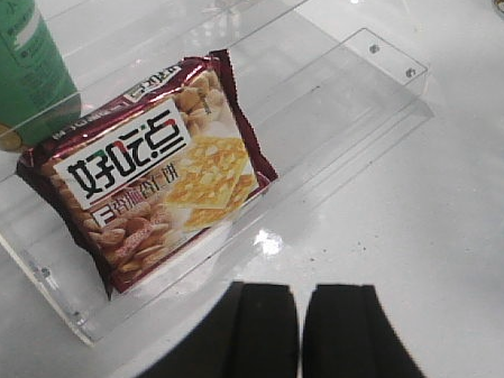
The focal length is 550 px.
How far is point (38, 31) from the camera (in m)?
0.308
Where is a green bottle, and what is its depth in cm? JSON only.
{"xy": [5, 71], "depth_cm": 30.0}
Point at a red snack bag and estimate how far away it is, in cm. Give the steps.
Location: (159, 164)
Endpoints: (68, 225), (245, 118)
Apparent size = √((245 - 68)² + (225 - 118)²) = 207 px
Actual size ≈ 13.7 cm
Depth = focal length · actual size / apparent size = 550 · 13.7 / 207 = 36.4 cm
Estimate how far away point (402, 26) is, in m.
0.564
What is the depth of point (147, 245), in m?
0.374
